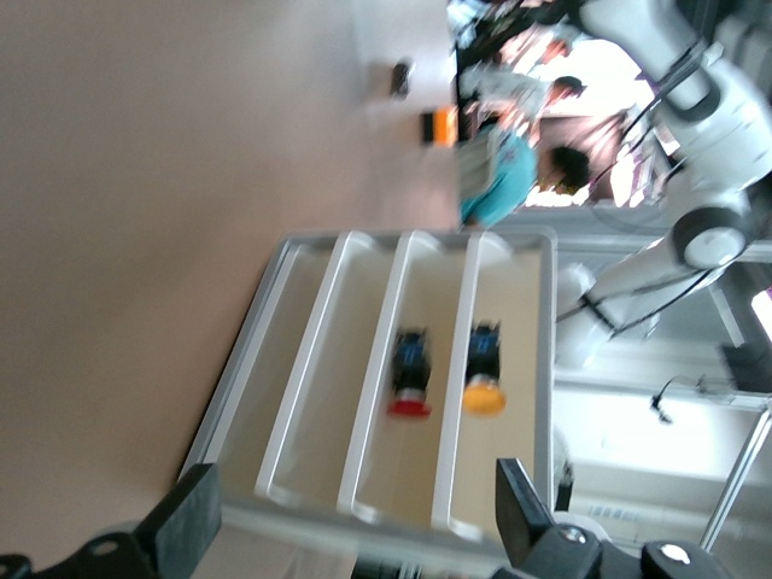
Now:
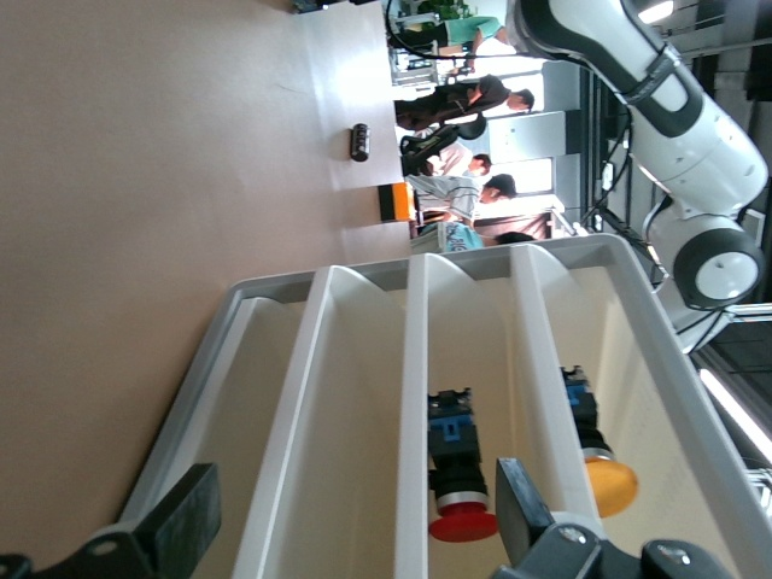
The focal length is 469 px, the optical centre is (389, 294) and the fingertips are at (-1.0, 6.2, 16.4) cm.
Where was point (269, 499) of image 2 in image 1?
[296, 386]
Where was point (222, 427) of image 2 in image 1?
[272, 340]
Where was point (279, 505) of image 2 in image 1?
[301, 389]
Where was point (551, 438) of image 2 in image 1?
[450, 371]
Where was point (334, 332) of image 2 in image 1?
[347, 280]
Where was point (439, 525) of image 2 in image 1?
[393, 410]
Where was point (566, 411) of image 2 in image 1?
[464, 356]
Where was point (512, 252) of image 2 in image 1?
[469, 239]
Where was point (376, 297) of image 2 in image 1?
[379, 254]
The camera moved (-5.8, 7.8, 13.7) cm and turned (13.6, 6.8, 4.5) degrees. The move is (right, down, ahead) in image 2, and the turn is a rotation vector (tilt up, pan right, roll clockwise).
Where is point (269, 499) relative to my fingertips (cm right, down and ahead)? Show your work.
In image 1: (296, 386)
Lens distortion: small
Corrected for the turn = (296, 386) rotated by (-13.6, -6.8, -4.5) degrees = (239, 525)
Disparity in x = 239 - 269 = -30 px
Pixels from centre = 239 - 389 = -150 px
Depth = (focal length × move right - pixels from centre × move ahead) / disparity = (469 × (-5.8) - (-150) × 13.7) / (-30) = (-2720.2 - (-2055)) / (-30) = -665.2 / (-30) = 22.2 cm
Right of the camera = (x - centre x) × depth / focal length = (269 - 389) × 22.2 / 469 = -5.7 cm
Down from the camera = (y - centre y) × depth / focal length = (499 - 294) × 22.2 / 469 = 9.7 cm
From the fingertips = (right, down, depth) - fingertips = (-5.7, 9.7, 22.2) - (-1.0, 6.2, 16.4) = (-4.7, 3.5, 5.8) cm
Would closing now pinch that exact spot? no
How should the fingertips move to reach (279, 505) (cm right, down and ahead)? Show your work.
In image 1: (301, 389)
Lens distortion: small
Corrected for the turn = (301, 389) rotated by (-13.6, -6.8, -4.5) degrees = (245, 528)
Disparity in x = 245 - 279 = -34 px
Pixels from centre = 245 - 389 = -144 px
Depth = (focal length × move right - pixels from centre × move ahead) / disparity = (469 × (-5.8) - (-144) × 13.7) / (-34) = (-2720.2 - (-1972.8)) / (-34) = -747.4 / (-34) = 22.0 cm
Right of the camera = (x - centre x) × depth / focal length = (279 - 389) × 22.0 / 469 = -5.2 cm
Down from the camera = (y - centre y) × depth / focal length = (505 - 294) × 22.0 / 469 = 9.9 cm
From the fingertips = (right, down, depth) - fingertips = (-5.2, 9.9, 22.0) - (-1.0, 6.2, 16.4) = (-4.2, 3.7, 5.6) cm
Would closing now pinch that exact spot? no
